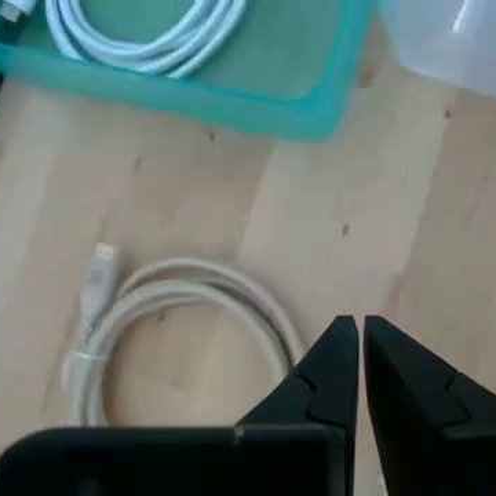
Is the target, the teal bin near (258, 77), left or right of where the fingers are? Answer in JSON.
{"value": "left"}
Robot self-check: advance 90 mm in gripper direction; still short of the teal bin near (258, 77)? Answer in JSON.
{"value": true}
